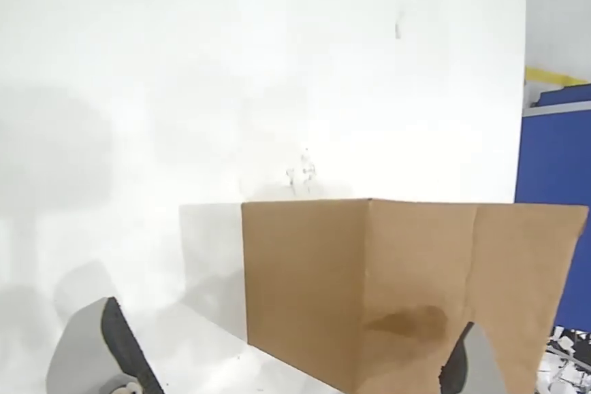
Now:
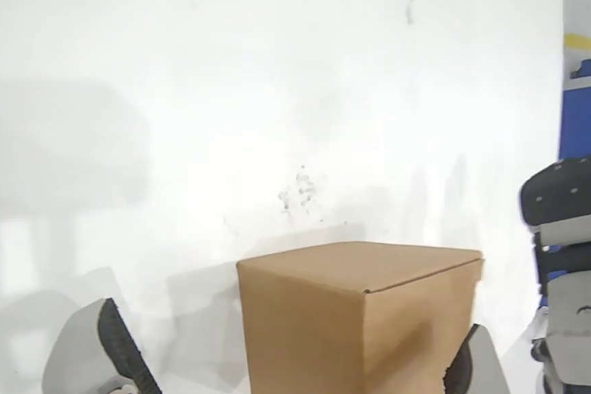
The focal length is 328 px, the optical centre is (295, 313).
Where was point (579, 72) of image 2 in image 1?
[538, 102]
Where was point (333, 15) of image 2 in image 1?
[338, 22]
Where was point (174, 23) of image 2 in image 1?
[212, 10]
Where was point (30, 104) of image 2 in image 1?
[89, 59]
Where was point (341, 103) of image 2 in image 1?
[340, 98]
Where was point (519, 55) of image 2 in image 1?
[487, 77]
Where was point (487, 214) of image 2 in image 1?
hidden
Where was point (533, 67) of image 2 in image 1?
[498, 88]
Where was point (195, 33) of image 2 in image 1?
[227, 21]
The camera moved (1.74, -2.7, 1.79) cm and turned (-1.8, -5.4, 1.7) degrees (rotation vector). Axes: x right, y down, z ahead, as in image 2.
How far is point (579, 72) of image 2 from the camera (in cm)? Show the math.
Same point in image 1: (538, 102)
Lens distortion: too large to triangulate
Depth ≈ 201.8 cm
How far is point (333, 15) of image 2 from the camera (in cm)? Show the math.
Same point in image 1: (338, 22)
Lens distortion: too large to triangulate
Depth ≈ 15.5 cm
